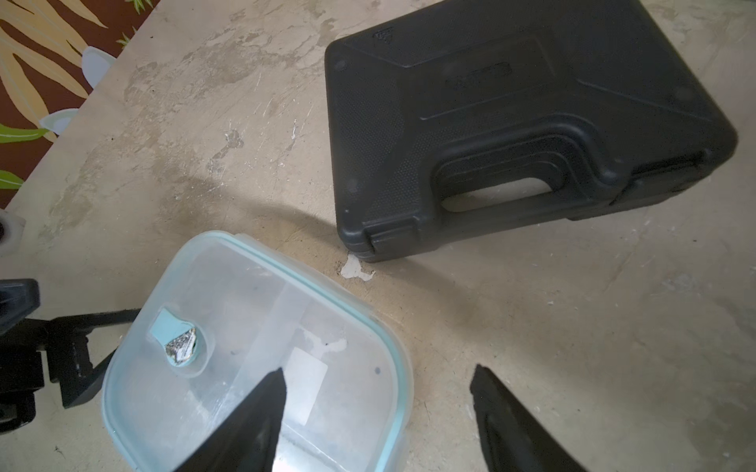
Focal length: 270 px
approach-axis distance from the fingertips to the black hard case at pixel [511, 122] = 12.2 cm.
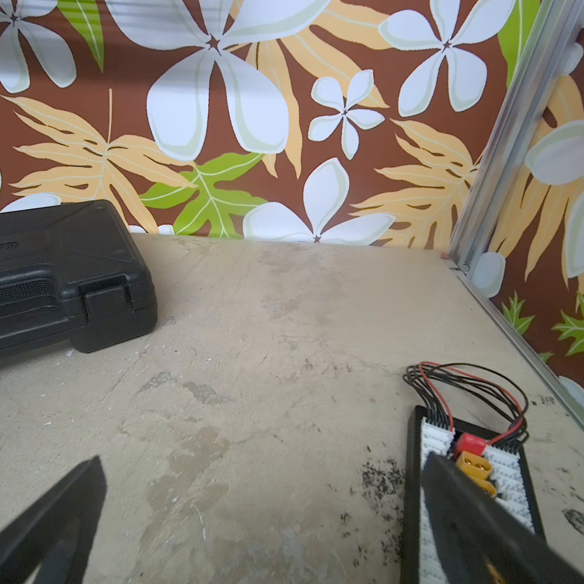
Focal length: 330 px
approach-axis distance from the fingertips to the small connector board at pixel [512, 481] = 6.5 cm.
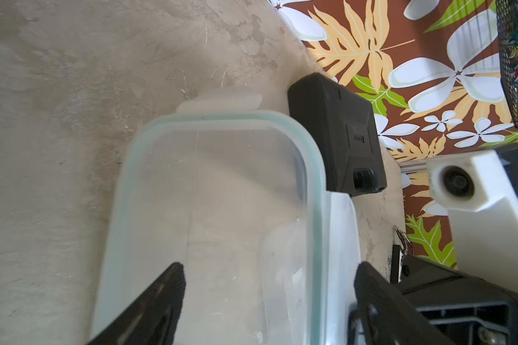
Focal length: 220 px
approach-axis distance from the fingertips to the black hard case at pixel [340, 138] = 24.8 cm.
